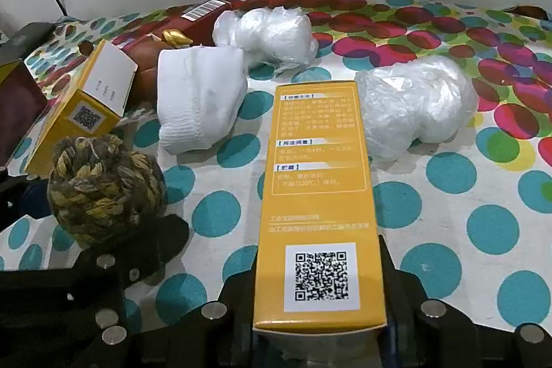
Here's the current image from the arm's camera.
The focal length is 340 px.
I want the one farther from the camera, the yellow medicine box or the dotted cloth. Format: JSON
Answer: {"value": "dotted cloth"}
Is the yellow medicine box small enough across to fit a 7 cm opening? Format: JSON
Answer: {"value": true}
